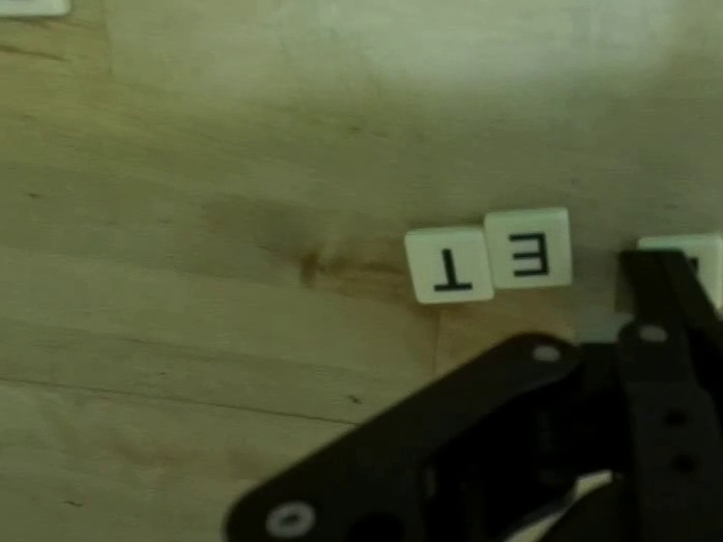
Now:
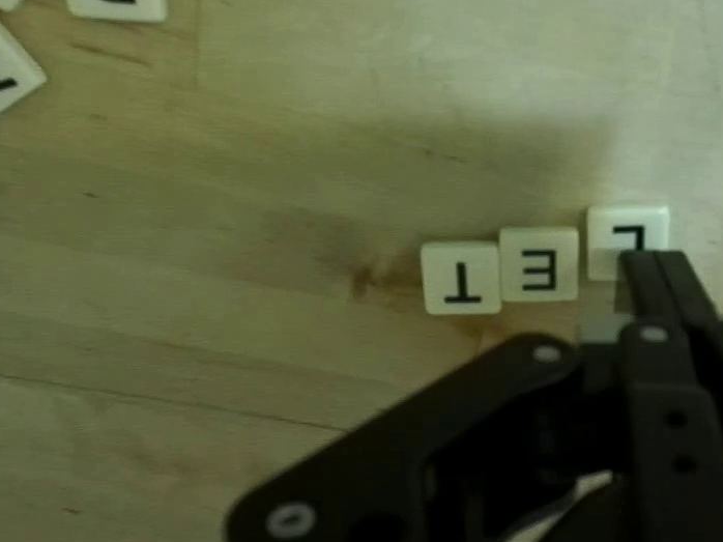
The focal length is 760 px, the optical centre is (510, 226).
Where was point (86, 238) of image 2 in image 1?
[37, 239]
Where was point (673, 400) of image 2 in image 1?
on the gripper
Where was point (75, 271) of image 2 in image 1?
[32, 271]
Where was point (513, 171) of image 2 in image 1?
[446, 143]
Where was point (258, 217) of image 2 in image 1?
[196, 207]
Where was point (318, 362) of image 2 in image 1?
[280, 351]
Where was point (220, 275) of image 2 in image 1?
[170, 268]
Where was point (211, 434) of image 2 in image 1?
[190, 427]
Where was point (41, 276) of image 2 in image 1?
[3, 278]
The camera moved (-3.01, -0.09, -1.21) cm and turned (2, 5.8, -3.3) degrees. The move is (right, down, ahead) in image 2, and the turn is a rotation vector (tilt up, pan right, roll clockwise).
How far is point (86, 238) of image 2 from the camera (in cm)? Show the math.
Same point in image 1: (37, 239)
Lens distortion: small
With the camera's turn undone = (37, 239) rotated by (-2, -5.8, 3.3) degrees = (-78, 236)
Parallax in x = -78 - 86 = -164 px
Pixels from centre = -78 - 510 = -588 px
Depth = (focal length · move right - pixels from centre · move ahead) / parallax = (760 · (-3.01) - (-588) · (-1.21)) / (-164) = (-2287.6 - 711.48) / (-164) = -2999.08 / (-164) = 18.3 cm
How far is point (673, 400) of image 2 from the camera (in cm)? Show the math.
Same point in image 1: it moves with the camera, so can't triangulate
Depth ≈ 10.1 cm
